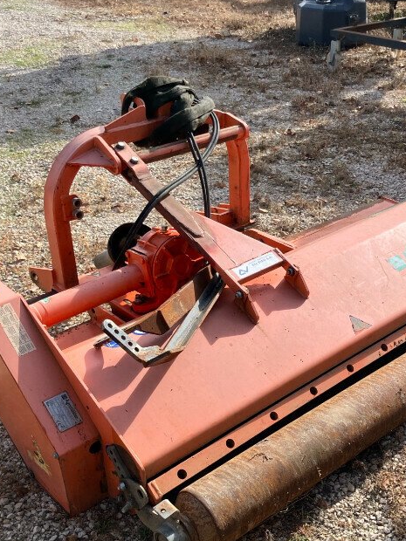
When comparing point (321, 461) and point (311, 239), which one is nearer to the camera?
point (321, 461)

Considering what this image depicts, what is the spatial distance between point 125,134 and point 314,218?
2.46m

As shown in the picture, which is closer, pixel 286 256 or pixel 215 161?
pixel 286 256

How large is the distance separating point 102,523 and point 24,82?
7656 millimetres

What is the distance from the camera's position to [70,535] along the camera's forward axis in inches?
113

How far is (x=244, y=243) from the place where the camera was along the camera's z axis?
124 inches

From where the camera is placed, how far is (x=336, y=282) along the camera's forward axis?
3234mm

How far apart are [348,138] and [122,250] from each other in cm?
417

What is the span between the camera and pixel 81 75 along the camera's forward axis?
9.63 meters

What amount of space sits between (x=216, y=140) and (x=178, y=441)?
1516mm

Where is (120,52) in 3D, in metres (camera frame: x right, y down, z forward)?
(-1.21, -3.20, 10.69)

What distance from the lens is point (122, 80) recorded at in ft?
30.8

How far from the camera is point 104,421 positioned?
8.47 ft

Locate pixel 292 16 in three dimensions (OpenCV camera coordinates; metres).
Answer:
(1.58, -4.44, 12.52)

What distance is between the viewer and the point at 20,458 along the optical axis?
3.33 meters

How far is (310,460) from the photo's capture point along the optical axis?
265 centimetres

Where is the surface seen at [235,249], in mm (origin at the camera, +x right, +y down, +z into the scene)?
(146, -93, 3100)

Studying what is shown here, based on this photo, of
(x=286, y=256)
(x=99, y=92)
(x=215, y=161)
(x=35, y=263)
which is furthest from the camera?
(x=99, y=92)

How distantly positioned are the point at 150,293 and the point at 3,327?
2.52 feet

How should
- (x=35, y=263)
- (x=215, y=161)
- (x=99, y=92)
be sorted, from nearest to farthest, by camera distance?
1. (x=35, y=263)
2. (x=215, y=161)
3. (x=99, y=92)

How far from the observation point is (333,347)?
3013mm

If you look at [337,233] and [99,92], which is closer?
[337,233]

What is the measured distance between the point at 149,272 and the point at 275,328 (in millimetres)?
698
